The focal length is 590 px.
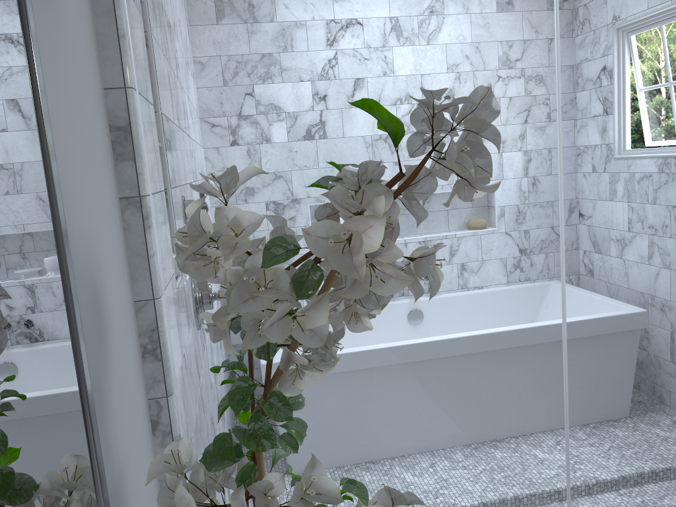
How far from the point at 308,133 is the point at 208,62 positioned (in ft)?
4.15

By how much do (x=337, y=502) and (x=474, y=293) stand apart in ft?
14.2

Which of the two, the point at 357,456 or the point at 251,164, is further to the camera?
the point at 251,164

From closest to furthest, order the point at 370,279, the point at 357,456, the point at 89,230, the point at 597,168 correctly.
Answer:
the point at 370,279, the point at 89,230, the point at 357,456, the point at 597,168

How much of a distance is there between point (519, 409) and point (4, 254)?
3825mm

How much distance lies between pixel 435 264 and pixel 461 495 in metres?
3.25

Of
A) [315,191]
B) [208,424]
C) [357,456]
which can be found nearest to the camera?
[208,424]

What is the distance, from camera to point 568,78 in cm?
527

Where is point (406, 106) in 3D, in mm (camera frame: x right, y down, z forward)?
(638, -1373, 5470)

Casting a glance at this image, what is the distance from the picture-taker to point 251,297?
1.76 feet

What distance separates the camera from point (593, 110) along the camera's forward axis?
502cm

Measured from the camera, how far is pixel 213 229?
61 cm

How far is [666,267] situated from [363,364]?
2209 mm

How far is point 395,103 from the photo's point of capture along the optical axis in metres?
5.50

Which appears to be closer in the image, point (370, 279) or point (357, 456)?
point (370, 279)

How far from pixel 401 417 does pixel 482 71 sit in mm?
3267

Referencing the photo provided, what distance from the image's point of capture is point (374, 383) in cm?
414

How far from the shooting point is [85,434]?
49cm

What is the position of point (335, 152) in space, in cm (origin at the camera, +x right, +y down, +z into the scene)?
(-3, -95, 550)

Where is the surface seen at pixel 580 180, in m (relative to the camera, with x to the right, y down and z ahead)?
(2.07, -0.62, 4.99)

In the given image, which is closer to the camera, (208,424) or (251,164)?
(208,424)

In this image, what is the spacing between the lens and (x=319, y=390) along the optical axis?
425 cm

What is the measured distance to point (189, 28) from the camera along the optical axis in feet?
19.1
